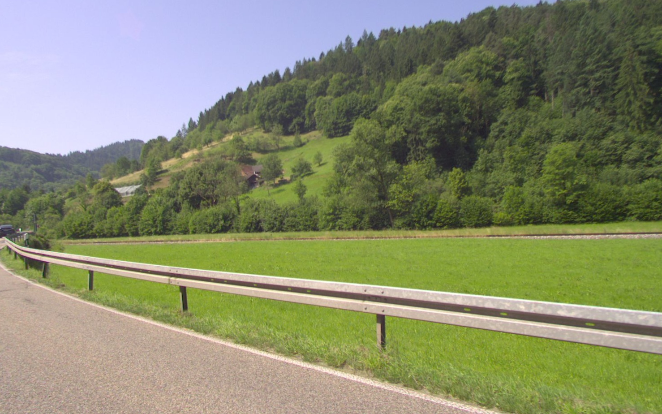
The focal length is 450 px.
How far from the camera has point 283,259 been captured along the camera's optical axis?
4157 cm

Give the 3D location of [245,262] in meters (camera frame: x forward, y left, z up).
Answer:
(40.65, 7.91, -4.99)

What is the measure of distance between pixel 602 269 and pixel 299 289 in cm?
1666

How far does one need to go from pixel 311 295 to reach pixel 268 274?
9484 mm

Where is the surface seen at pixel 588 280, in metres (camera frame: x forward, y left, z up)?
(22.84, -12.35, -3.45)

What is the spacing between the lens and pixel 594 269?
2640 cm

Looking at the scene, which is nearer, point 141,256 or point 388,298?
point 388,298

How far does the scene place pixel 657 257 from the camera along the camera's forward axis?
3003cm

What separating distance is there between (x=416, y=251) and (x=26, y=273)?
32.5 metres

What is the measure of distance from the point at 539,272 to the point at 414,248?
17.7 meters

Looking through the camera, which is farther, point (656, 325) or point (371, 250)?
point (371, 250)

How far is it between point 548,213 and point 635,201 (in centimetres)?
1231

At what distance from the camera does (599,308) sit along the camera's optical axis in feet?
59.4

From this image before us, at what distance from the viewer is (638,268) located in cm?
2625

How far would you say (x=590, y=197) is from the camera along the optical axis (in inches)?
3105

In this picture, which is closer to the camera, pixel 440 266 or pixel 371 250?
pixel 440 266

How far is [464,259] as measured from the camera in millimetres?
34059

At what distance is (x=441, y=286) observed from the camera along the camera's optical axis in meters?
23.8

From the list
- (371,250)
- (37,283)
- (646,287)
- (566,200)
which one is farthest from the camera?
(566,200)

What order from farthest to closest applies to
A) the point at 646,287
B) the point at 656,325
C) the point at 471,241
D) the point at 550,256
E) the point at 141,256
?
the point at 141,256 > the point at 471,241 > the point at 550,256 > the point at 646,287 > the point at 656,325

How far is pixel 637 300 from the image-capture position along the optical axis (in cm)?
1880

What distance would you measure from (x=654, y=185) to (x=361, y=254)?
59882mm

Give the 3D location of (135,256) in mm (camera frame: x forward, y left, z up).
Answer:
(54587, 24886, -6085)
